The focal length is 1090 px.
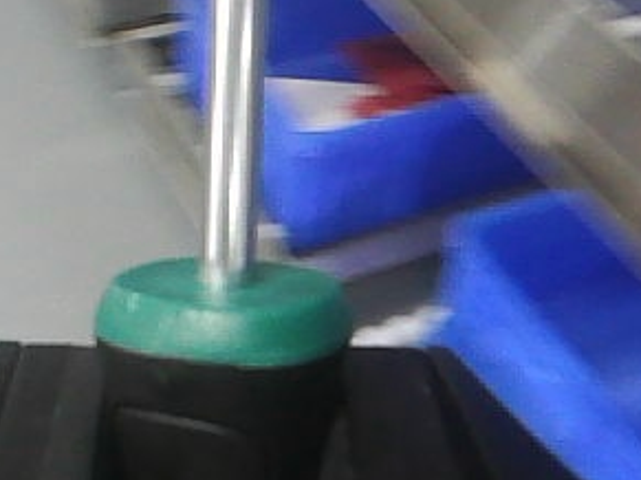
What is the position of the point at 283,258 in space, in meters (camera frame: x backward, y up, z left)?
(-1.118, -0.019, 0.038)

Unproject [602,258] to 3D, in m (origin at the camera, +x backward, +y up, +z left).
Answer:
(-1.122, -0.017, -0.279)

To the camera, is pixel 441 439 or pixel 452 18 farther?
pixel 452 18

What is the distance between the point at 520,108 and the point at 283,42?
0.823 metres

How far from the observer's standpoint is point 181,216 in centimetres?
167.5

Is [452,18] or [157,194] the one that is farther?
[157,194]

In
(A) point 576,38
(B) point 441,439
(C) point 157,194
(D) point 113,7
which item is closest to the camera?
(B) point 441,439

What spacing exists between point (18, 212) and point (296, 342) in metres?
1.625

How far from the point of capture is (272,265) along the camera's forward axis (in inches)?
4.54

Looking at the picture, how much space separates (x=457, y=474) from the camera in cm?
9.6

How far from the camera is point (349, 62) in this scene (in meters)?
1.396

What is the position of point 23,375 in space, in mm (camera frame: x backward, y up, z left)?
(-105, -13, 29)

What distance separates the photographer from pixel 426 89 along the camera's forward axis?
136.1cm

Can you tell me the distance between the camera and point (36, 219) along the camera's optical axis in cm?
165.5

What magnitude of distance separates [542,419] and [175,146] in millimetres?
567

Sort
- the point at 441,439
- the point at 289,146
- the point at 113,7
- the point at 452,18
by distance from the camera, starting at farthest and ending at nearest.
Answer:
1. the point at 113,7
2. the point at 289,146
3. the point at 452,18
4. the point at 441,439

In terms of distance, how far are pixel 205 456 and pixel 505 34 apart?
1.548 feet

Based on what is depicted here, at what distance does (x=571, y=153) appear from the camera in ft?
1.731

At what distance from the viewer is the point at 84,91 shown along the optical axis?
6.127ft

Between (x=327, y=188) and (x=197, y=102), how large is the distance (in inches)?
10.38

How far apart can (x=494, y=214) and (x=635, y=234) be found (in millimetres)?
502

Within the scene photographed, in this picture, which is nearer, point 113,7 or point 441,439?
point 441,439

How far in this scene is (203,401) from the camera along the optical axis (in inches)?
4.04
